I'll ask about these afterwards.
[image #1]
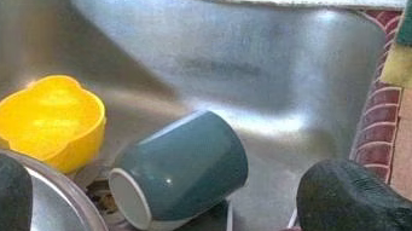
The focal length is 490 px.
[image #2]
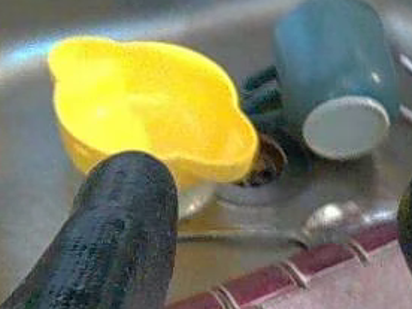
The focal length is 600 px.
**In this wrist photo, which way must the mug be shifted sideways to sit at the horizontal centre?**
left

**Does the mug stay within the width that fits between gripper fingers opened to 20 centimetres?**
yes

